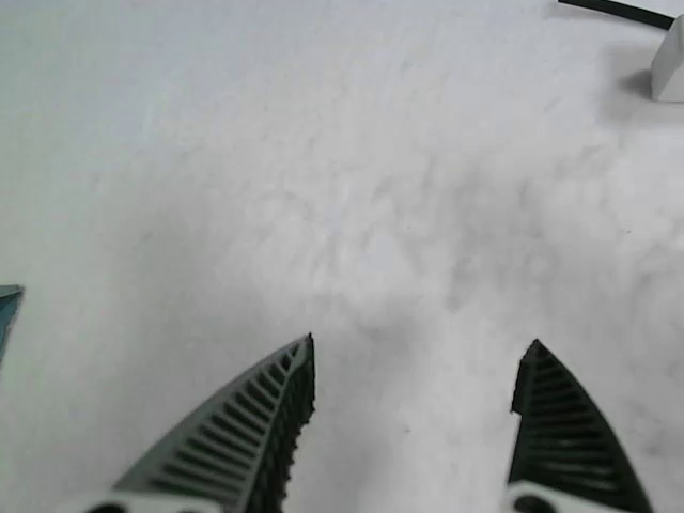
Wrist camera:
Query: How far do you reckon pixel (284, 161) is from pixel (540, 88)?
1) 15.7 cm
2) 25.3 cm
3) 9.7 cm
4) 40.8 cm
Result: 3)
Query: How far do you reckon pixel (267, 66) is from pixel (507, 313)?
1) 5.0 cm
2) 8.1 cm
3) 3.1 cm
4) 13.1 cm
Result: 4)
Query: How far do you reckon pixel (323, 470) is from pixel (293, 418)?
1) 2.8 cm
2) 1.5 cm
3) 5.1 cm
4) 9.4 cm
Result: 3)
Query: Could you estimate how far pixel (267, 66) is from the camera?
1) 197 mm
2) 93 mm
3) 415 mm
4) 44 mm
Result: 1)
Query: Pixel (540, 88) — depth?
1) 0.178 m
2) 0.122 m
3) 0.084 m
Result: 1)
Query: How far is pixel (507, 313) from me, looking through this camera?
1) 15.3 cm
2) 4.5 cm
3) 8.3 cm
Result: 1)
